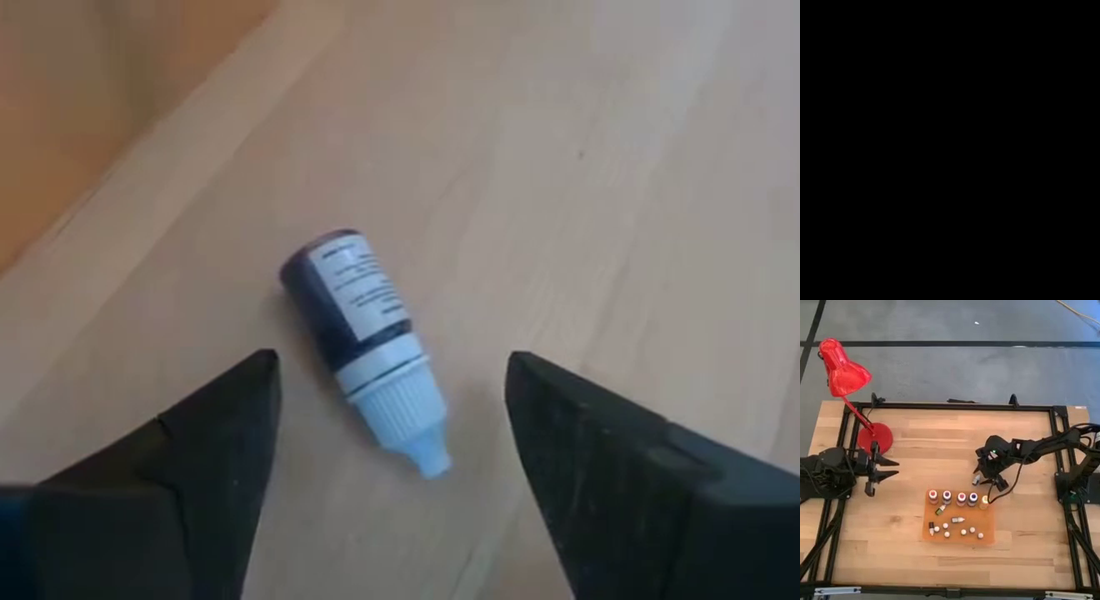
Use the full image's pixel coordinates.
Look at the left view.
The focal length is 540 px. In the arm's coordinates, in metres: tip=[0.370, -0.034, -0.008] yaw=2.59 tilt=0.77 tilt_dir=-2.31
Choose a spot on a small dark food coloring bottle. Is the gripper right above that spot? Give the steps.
Small dark food coloring bottle: at (365, 341)
Spot straight below the gripper: (392, 392)
Error right in the picture ≈ -0.008 m
Error up in the picture ≈ 0.006 m
Picture right, in the arm's axes = (cos(yaw), sin(yaw)) = (cos(2.59), sin(2.59)) = (-0.852, 0.524)
Picture up, in the arm's axes = (-sin(yaw), cos(yaw)) = (-0.524, -0.852)
Move = error right × picture right + error up × picture up = -0.008 × (-0.852, 0.524) + 0.006 × (-0.524, -0.852) = (0.004, -0.009) m
New position = tip + move = (0.370, -0.034) + (0.004, -0.009) = (0.374, -0.043) m
Length of the move = √(0.004² + (-0.009)²) = 0.010 m
Lined up (within 0.02 m)? 0.010 < 0.02, so yes
